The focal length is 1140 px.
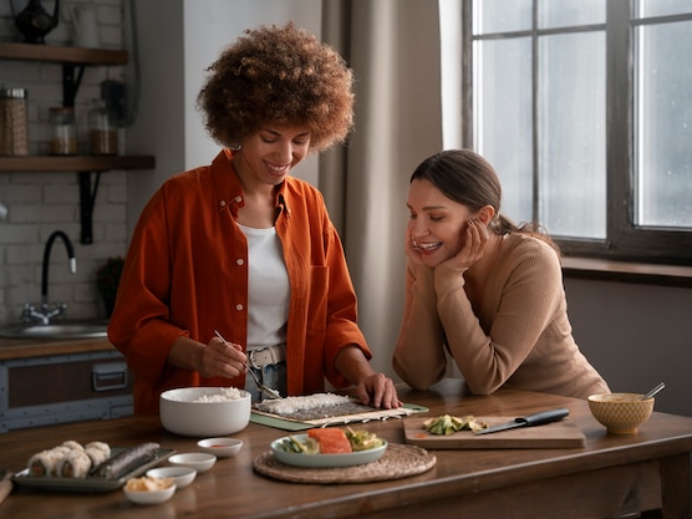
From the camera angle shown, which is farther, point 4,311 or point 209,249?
point 4,311

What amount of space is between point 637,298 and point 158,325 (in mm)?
1576

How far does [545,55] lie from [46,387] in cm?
206

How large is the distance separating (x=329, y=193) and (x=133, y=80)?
0.90m

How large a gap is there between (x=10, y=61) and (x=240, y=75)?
6.18 feet

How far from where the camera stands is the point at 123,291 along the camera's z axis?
2573 millimetres

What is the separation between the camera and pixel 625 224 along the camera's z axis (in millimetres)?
3735

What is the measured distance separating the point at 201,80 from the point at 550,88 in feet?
4.13

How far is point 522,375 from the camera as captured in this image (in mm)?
2701

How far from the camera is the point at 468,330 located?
2576mm

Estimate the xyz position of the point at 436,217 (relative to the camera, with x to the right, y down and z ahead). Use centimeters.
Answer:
(21, -10, 264)

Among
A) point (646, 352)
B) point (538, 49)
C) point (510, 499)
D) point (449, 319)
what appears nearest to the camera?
point (510, 499)

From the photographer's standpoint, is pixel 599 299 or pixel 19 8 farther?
pixel 19 8

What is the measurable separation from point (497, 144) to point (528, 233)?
1447 mm

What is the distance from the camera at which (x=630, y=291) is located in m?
3.45

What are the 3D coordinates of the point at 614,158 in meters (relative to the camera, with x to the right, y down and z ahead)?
(0.88, -0.33, 3.74)

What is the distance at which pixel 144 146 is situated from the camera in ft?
14.4

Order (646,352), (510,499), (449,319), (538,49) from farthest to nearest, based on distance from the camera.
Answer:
(538,49) > (646,352) > (449,319) > (510,499)

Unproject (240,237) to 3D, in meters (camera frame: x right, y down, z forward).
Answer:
(-0.25, -0.05, 2.68)

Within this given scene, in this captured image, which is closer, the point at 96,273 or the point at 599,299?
the point at 599,299

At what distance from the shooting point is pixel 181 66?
4.12m

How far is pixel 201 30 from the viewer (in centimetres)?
411

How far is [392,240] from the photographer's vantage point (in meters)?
4.16
